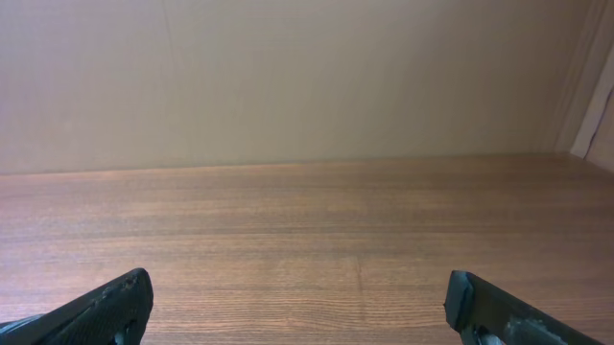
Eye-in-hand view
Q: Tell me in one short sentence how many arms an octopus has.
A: An octopus has eight arms.
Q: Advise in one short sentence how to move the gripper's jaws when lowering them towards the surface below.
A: Lower the jaws slowly and stop at light contact so they don't scratch the surface.
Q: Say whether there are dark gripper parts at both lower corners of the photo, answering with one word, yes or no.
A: Yes
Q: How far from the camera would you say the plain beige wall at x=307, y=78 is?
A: ~0.567 m
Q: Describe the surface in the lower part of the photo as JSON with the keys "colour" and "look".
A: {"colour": "brown", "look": "wood-like planks"}
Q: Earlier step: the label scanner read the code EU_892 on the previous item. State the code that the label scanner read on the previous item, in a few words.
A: The code was EU_892.
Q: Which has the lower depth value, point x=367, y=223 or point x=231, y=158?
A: Point x=367, y=223
